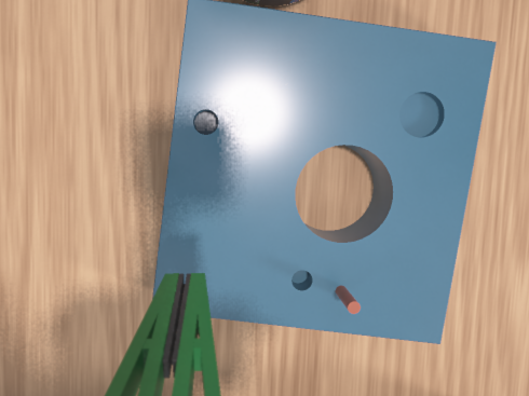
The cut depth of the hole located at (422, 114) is 0.5 centimeters.
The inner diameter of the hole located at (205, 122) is 1.1 centimeters.
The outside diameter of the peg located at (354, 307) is 0.5 centimeters.
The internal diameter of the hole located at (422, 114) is 2.0 centimeters.
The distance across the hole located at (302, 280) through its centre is 1.0 centimeters.
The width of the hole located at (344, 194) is 4.5 centimeters.
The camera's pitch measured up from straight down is 10 degrees.
